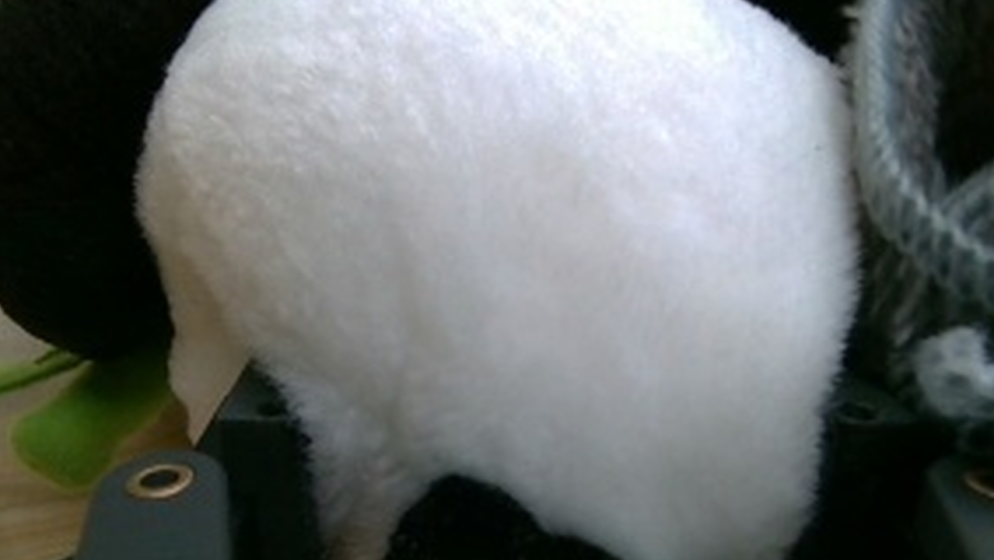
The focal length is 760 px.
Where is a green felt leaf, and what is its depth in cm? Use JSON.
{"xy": [71, 435], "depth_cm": 16.5}
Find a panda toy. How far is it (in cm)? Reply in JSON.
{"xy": [439, 145], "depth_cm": 7.5}
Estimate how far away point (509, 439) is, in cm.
7.6
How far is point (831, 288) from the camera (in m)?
0.076
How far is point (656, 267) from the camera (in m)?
0.073
